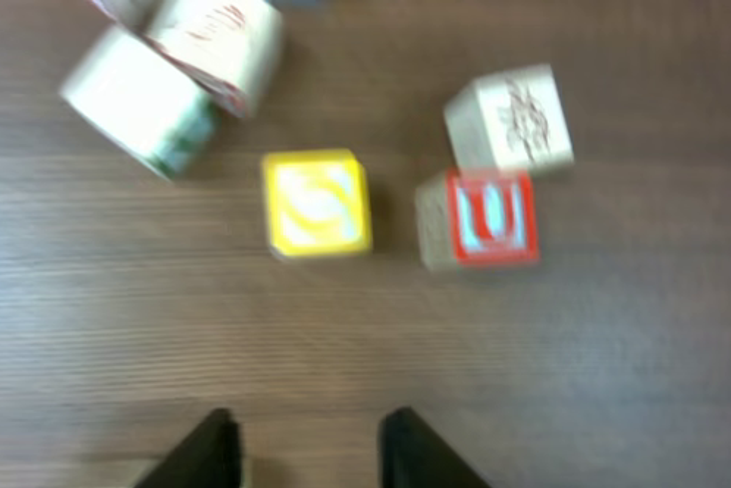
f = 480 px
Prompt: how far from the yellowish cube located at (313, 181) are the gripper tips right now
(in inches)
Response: 3.3

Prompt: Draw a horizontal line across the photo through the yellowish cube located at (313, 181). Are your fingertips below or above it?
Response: below

